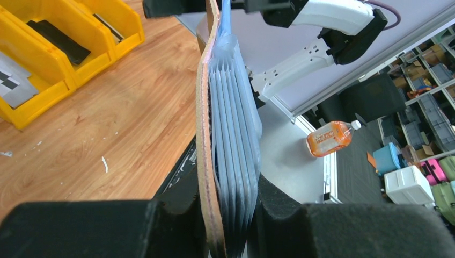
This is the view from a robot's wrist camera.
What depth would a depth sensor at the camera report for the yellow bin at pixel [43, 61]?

Approximately 398 mm.

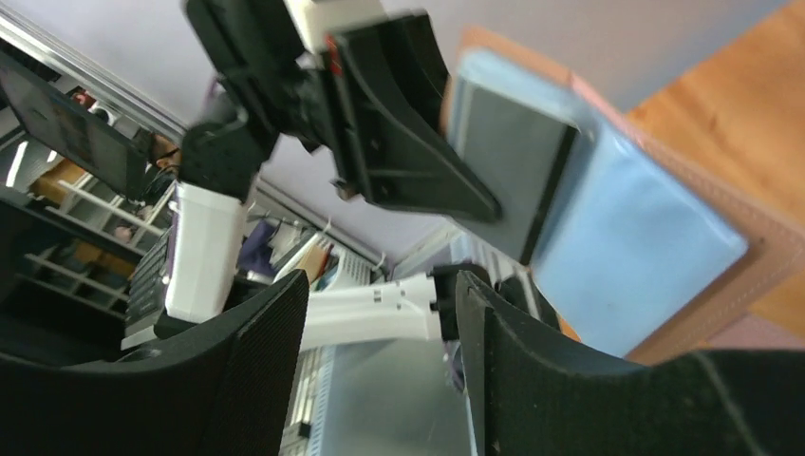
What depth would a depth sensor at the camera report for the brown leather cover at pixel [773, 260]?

Approximately 123 mm.

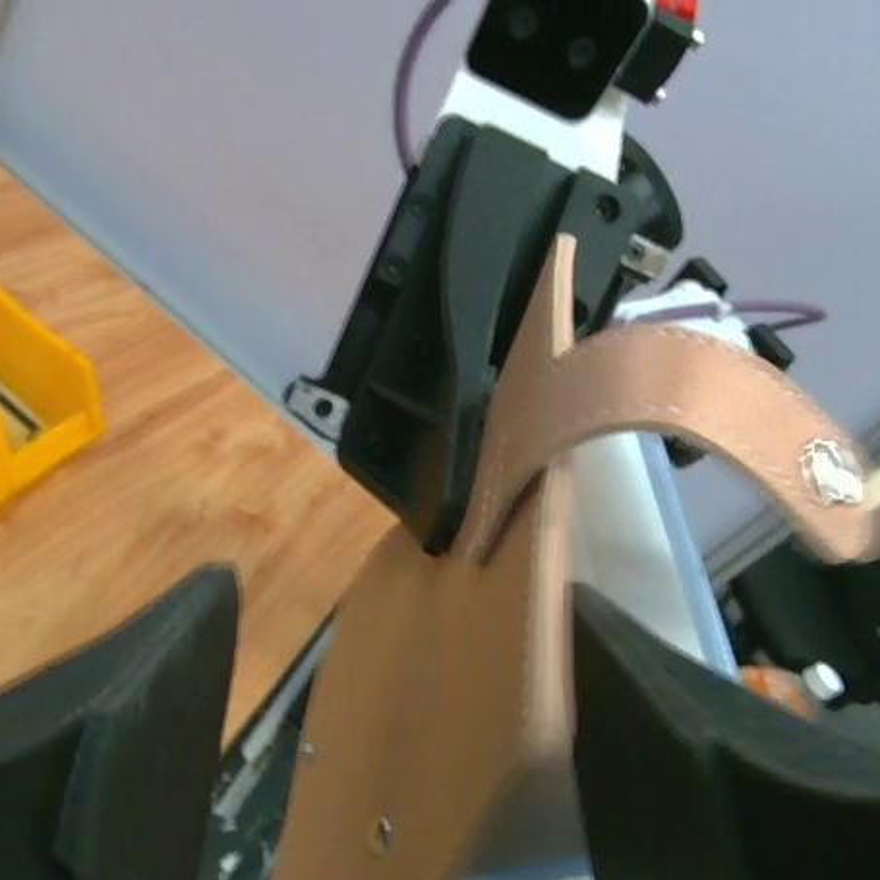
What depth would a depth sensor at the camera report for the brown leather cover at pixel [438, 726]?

Approximately 142 mm.

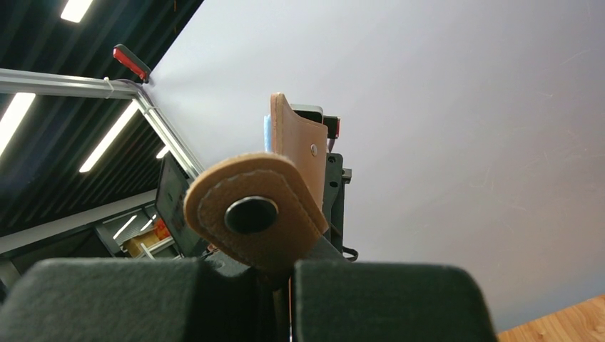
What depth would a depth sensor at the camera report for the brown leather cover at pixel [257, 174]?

Approximately 64 mm.

